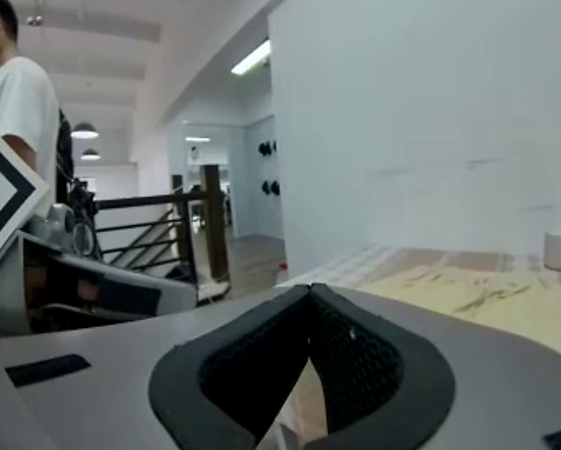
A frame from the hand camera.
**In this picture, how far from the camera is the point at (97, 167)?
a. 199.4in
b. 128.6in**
a.

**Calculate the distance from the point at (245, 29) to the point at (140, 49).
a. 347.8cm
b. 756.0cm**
a.

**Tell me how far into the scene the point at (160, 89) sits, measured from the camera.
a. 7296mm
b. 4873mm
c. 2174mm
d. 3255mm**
d.

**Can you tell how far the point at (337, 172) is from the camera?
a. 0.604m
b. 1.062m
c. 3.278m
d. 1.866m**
b.

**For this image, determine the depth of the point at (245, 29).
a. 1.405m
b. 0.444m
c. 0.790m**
a.

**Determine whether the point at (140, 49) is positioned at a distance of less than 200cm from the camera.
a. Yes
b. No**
b.

